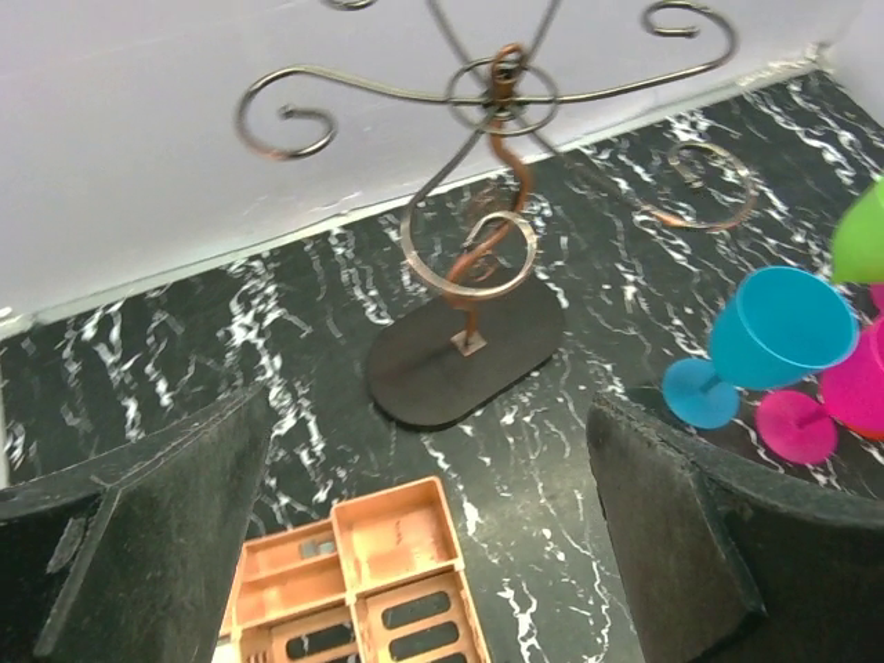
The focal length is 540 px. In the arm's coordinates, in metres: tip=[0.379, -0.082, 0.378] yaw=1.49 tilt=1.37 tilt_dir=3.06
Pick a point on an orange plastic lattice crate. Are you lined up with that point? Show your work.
Orange plastic lattice crate: pixel (348, 586)
Where the gripper would land if lowered vertically: (418, 555)
Error right in the picture ≈ -0.050 m
Error up in the picture ≈ -0.030 m
Picture right, in the arm's axes = (cos(yaw), sin(yaw)) = (cos(1.49), sin(1.49)) = (0.081, 0.997)
Picture up, in the arm's axes = (-sin(yaw), cos(yaw)) = (-0.997, 0.081)
Move = error right × picture right + error up × picture up = -0.050 × (0.081, 0.997) + (-0.030) × (-0.997, 0.081) = (0.026, -0.052) m
Goal = tip + move = (0.379, -0.082) + (0.026, -0.052) = (0.405, -0.134) m
Distance to move = √(0.026² + (-0.052)²) = 0.058 m
Lined up (within 0.02 m)? 0.058 ≥ 0.02, so no
